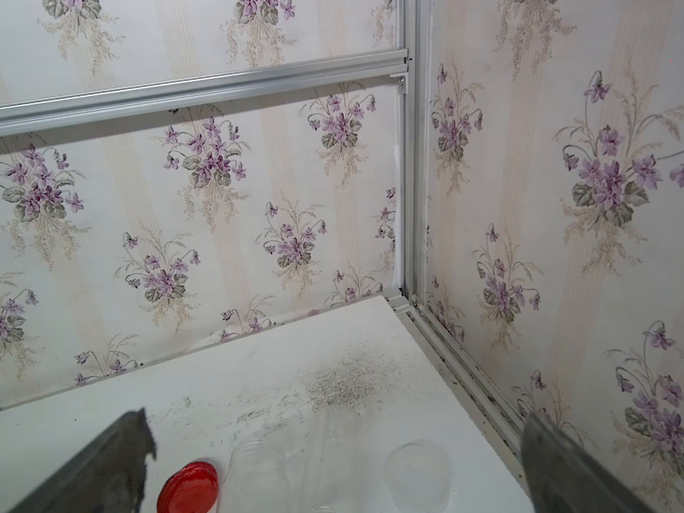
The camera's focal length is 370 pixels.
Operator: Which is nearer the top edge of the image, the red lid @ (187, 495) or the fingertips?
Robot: The fingertips are closer to the top edge than the red lid @ (187, 495).
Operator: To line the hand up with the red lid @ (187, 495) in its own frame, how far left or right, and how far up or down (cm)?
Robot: Shift 16.4 centimetres left and 35.1 centimetres down.
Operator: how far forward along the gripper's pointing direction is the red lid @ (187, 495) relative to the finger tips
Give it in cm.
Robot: Approx. 17.8 centimetres.
